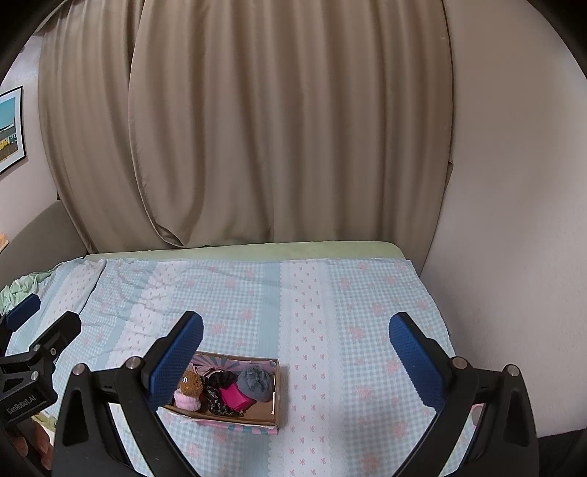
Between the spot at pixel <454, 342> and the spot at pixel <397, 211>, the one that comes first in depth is the spot at pixel <454, 342>.
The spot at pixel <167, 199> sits 83.4 cm from the camera.
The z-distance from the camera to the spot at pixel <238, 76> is 56.9 cm.
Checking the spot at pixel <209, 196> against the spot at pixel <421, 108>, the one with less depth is the spot at pixel <421, 108>.
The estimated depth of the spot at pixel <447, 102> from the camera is 57.2 cm.
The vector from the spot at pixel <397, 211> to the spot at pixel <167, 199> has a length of 102.0 cm.
